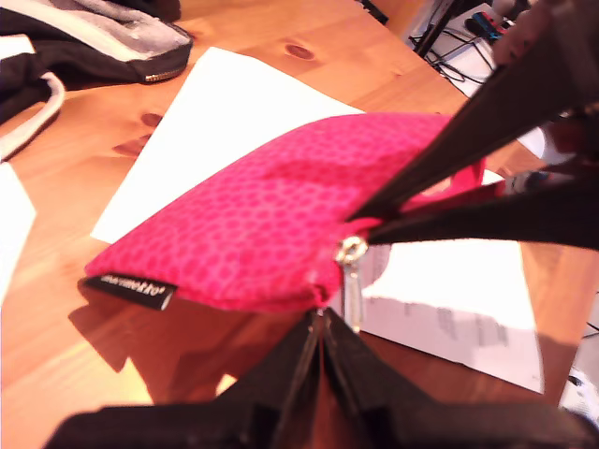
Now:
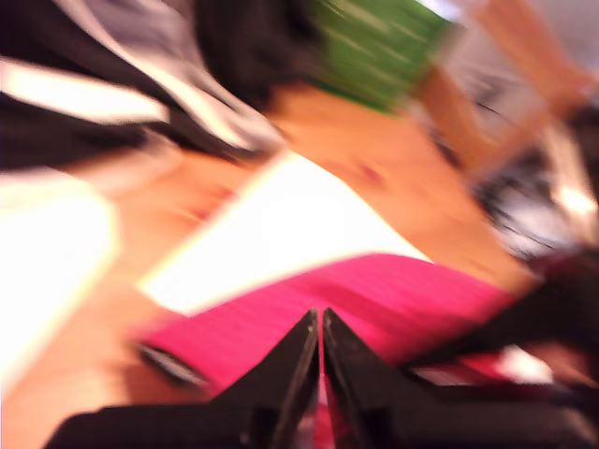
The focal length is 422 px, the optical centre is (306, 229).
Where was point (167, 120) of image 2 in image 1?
[43, 53]
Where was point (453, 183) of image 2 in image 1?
[381, 36]
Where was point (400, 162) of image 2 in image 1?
[320, 29]
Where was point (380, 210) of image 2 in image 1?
[316, 86]
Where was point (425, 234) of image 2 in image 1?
[368, 96]
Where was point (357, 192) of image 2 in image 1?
[285, 73]
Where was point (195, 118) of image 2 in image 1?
[75, 41]
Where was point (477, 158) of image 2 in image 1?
[398, 3]
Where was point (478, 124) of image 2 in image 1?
out of view
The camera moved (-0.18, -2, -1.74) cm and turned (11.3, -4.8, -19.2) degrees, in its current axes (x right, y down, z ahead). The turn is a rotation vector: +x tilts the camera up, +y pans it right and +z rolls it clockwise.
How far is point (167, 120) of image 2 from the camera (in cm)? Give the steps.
In image 1: (43, 53)
Lens distortion: small
With the camera's turn undone = (43, 53) rotated by (-11.3, 4.8, 19.2) degrees = (156, 87)
Disparity in y = 87 - 120 = -33 px
Pixels from centre = 87 - 229 = -142 px
Depth = (focal length * move down - pixels from centre * move ahead) / disparity = (422 * (-2) - (-142) * (-1.74)) / (-33) = (-844 - 247.08) / (-33) = -1091.08 / (-33) = 33.1 cm
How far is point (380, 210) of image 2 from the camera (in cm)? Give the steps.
In image 1: (316, 86)
Lens distortion: small
With the camera's turn undone = (316, 86) rotated by (-11.3, 4.8, 19.2) degrees = (381, 188)
Disparity in y = 188 - 210 = -22 px
Pixels from centre = 188 - 229 = -41 px
Depth = (focal length * move down - pixels from centre * move ahead) / disparity = (422 * (-2) - (-41) * (-1.74)) / (-22) = (-844 - 71.34) / (-22) = -915.34 / (-22) = 41.6 cm
